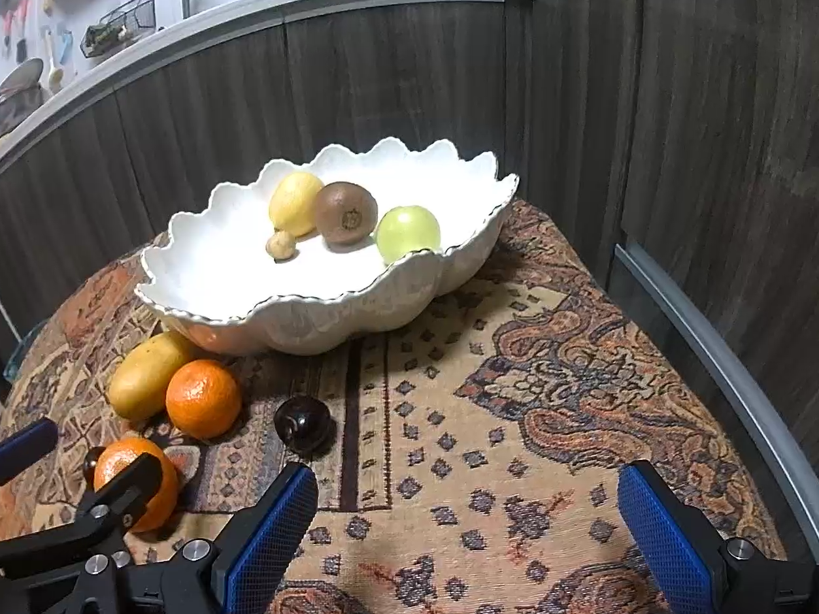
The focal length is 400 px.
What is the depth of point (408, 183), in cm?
35.3
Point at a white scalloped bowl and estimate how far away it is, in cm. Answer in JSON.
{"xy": [216, 286], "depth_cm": 27.3}
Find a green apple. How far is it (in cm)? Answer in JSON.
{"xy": [404, 230], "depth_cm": 26.4}
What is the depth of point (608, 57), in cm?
35.5
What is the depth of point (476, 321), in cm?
24.8
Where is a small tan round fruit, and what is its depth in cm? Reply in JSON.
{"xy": [281, 244], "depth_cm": 29.7}
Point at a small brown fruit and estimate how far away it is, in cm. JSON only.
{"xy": [342, 209], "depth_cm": 28.8}
